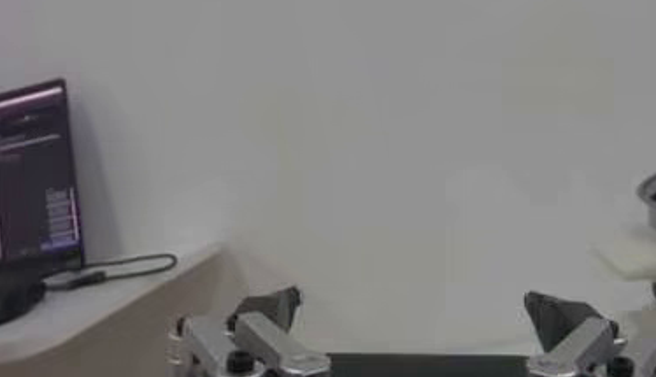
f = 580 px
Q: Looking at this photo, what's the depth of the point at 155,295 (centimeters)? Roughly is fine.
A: 83 cm
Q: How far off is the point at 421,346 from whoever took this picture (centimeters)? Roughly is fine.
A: 75 cm
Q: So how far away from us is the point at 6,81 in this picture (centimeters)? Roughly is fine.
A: 87 cm
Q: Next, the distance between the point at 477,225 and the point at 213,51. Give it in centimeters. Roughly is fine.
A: 42 cm
